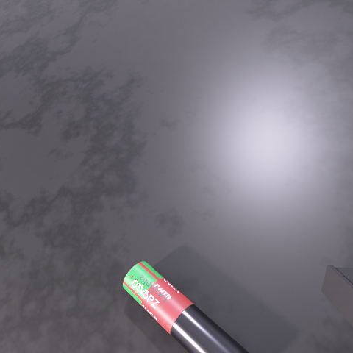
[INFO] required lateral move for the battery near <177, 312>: right
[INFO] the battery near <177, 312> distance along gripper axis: 1.4in
